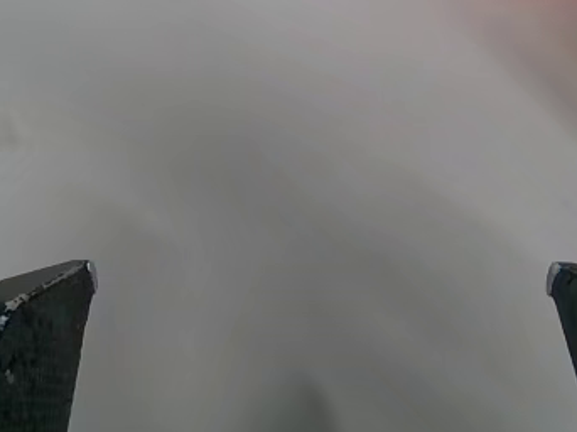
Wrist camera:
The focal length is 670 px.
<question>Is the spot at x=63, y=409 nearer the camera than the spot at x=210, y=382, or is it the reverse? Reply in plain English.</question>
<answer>Closer: the spot at x=63, y=409</answer>
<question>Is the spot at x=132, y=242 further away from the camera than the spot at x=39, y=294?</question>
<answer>yes</answer>
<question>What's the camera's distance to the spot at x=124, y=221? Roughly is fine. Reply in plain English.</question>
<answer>137 mm.</answer>
